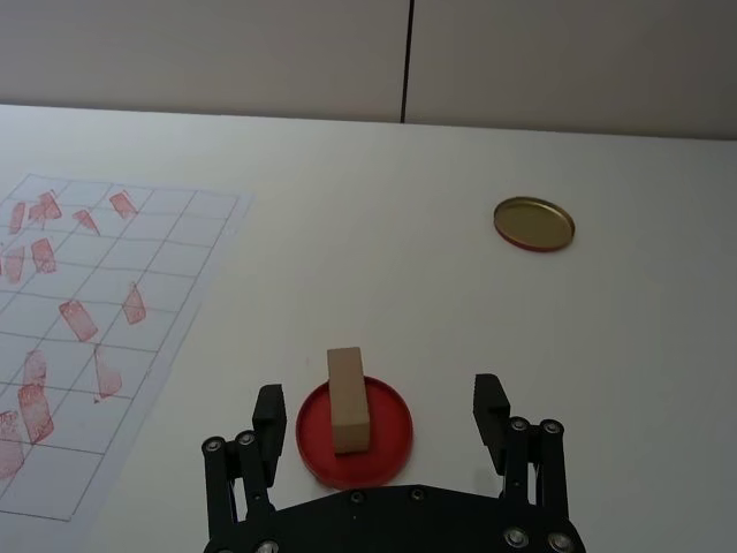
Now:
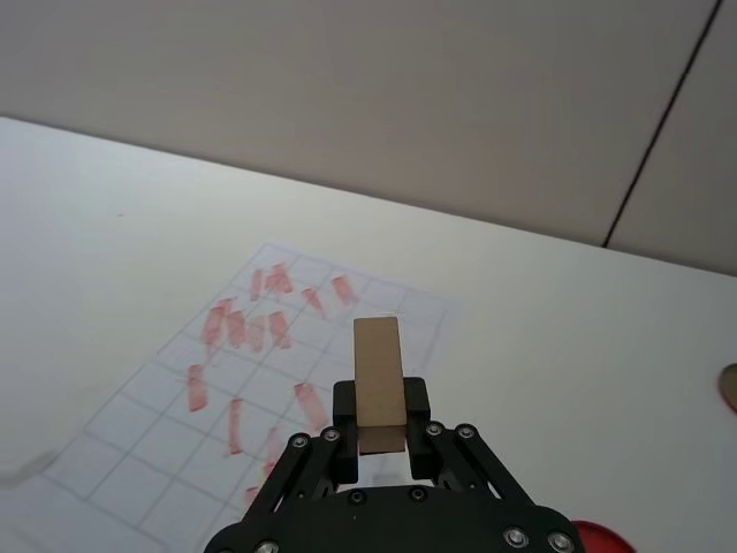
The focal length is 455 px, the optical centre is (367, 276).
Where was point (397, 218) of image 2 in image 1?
[186, 129]
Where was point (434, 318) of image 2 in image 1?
[220, 214]
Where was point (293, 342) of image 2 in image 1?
[59, 265]
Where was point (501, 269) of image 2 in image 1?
[294, 158]
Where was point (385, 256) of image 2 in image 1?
[170, 166]
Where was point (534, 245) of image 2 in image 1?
[330, 133]
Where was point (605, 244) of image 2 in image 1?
[401, 123]
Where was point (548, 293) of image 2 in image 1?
[340, 172]
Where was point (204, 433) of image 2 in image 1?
out of view
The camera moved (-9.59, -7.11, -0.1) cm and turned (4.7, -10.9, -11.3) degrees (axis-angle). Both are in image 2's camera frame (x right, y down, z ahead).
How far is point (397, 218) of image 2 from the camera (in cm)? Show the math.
Match in image 1: (186, 129)
Lens distortion: small
With the camera's turn undone = (186, 129) rotated by (-4.7, 10.9, 11.3) degrees = (309, 153)
Parallax in x = 309 - 397 = -88 px
Pixels from centre = 309 - 367 = -58 px
Depth = (focal length * move right - pixels from centre * move ahead) / parallax = (455 * (-9.59) - (-58) * (-0.1)) / (-88) = (-4363.45 - 5.8) / (-88) = -4369.25 / (-88) = 49.7 cm
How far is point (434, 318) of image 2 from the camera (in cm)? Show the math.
Match in image 1: (220, 214)
Lens distortion: small
With the camera's turn undone = (220, 214) rotated by (-4.7, 10.9, 11.3) degrees = (322, 235)
Parallax in x = 322 - 434 = -112 px
Pixels from centre = 322 - 367 = -45 px
Depth = (focal length * move right - pixels from centre * move ahead) / parallax = (455 * (-9.59) - (-45) * (-0.1)) / (-112) = (-4363.45 - 4.5) / (-112) = -4367.95 / (-112) = 39.0 cm
